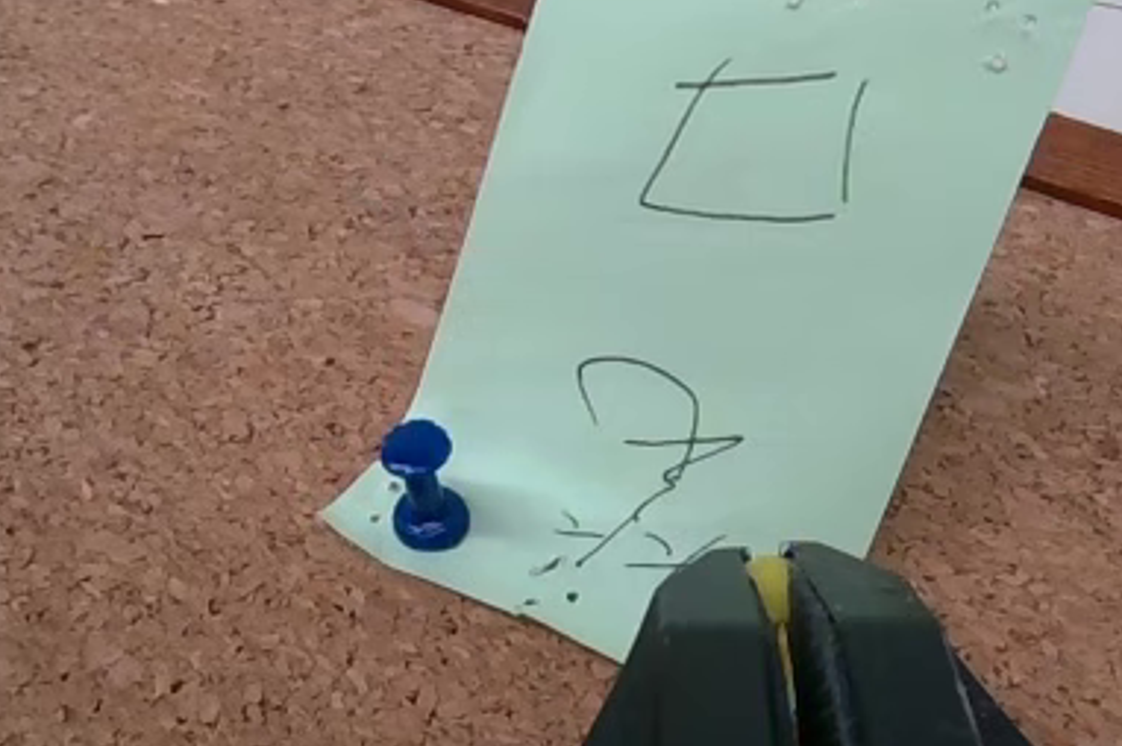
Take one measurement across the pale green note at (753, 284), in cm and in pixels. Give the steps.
Physical span ≈ 5.0 cm
Opposite edges: (486, 177), (942, 360)
Span in pixels = √((942 - 486)² + (360 - 177)²) = 491 px
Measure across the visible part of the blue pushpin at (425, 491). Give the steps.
Physical span ≈ 1.3 cm
Opposite edges: (411, 420), (437, 550)
Span in pixels = √((437 - 411)² + (550 - 420)²) = 133 px
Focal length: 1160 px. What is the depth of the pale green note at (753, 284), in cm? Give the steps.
Depth = focal length × physical span / span in pixels = 1160 × 5.0 / 491 = 11.8 cm
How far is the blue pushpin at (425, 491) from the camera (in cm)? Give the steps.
Depth = focal length × physical span / span in pixels = 1160 × 1.3 / 133 = 11.3 cm
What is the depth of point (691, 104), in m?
0.113
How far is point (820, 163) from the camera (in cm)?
11.1
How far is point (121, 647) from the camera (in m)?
0.105
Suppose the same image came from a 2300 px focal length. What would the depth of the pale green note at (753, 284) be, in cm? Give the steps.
Depth = focal length × physical span / span in pixels = 2300 × 5.0 / 491 = 23.4 cm
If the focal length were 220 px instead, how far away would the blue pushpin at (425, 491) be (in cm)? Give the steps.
Depth = focal length × physical span / span in pixels = 220 × 1.3 / 133 = 2.2 cm
